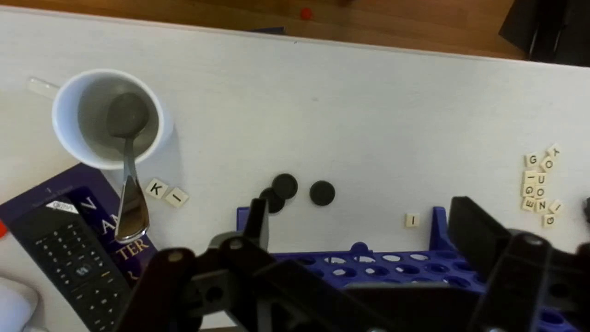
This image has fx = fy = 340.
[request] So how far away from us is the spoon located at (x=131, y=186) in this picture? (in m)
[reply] Somewhere near 0.254 metres.
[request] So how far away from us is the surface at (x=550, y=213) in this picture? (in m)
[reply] Somewhere near 0.490 metres.
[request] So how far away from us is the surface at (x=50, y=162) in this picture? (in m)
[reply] Somewhere near 0.344 metres.
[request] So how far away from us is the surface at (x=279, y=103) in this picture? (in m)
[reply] Somewhere near 0.388 metres.
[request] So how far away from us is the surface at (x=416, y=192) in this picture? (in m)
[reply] Somewhere near 0.445 metres.
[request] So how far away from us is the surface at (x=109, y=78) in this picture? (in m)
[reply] Somewhere near 0.271 metres.
